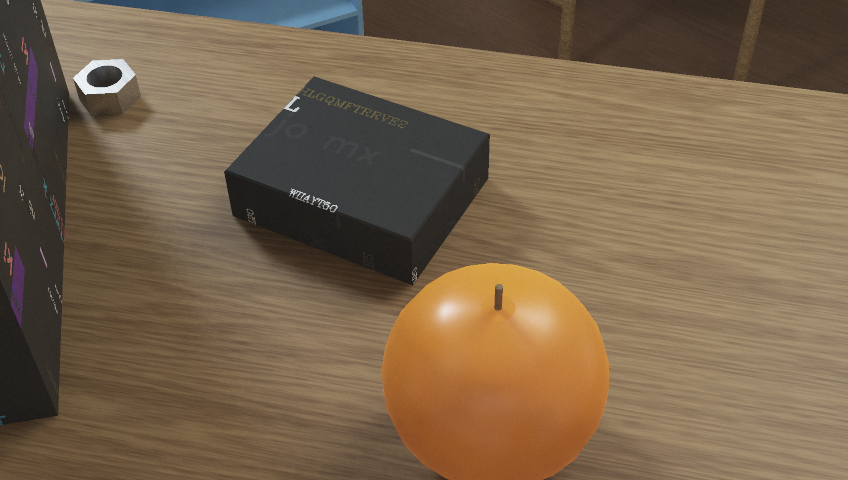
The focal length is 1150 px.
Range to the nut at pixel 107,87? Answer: 539 mm
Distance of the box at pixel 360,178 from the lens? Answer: 473 mm
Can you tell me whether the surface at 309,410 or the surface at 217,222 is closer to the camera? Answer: the surface at 309,410
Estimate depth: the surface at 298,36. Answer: 588 mm
